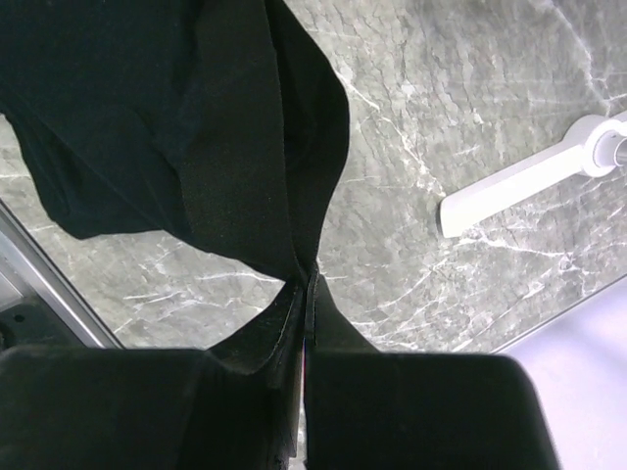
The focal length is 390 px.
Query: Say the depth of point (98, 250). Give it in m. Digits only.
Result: 0.27
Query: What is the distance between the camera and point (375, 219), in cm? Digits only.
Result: 34
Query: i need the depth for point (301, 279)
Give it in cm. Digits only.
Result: 14
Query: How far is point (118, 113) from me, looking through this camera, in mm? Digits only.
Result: 235
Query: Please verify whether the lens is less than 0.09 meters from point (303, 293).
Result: no
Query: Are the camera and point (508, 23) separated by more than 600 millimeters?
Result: no
